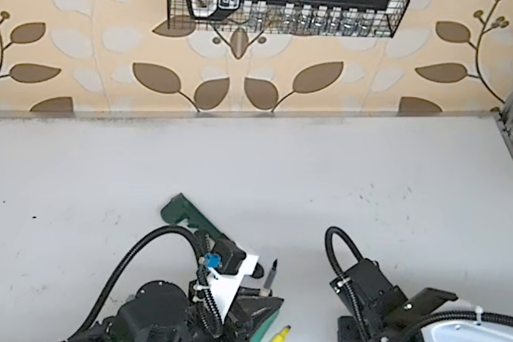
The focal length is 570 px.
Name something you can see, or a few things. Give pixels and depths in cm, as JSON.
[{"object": "green pipe wrench", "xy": [178, 210], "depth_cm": 105.3}]
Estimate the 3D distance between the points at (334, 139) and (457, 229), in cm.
30.6
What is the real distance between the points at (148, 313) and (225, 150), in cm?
71.5
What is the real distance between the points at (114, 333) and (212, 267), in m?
0.126
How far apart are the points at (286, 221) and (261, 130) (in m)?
0.255
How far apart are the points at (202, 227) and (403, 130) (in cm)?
51.2
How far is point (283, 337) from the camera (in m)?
0.909
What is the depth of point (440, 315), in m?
0.627
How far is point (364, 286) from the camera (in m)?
0.718
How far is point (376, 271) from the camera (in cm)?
73.0
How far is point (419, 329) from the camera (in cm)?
62.3
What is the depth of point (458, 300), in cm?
63.9
